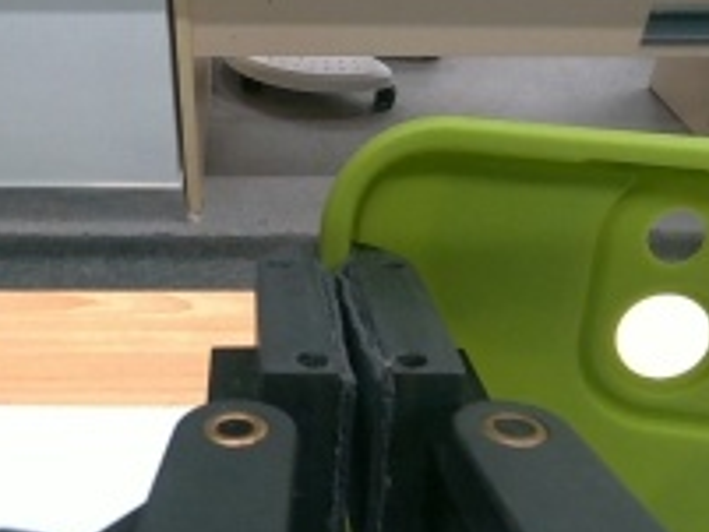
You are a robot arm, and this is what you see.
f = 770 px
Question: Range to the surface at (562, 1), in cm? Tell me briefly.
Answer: The camera is separated from the surface at (562, 1) by 135 centimeters.

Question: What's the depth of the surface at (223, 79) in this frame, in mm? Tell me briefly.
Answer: The estimated depth of the surface at (223, 79) from the camera is 1967 millimeters.

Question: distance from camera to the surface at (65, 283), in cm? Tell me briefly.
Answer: The camera is separated from the surface at (65, 283) by 132 centimeters.

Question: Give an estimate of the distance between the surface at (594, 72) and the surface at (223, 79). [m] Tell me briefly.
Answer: The estimated distance from the surface at (223, 79) to the surface at (594, 72) is 0.99 meters.

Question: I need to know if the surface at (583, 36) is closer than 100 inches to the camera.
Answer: Yes.

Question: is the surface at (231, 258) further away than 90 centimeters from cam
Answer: Yes.

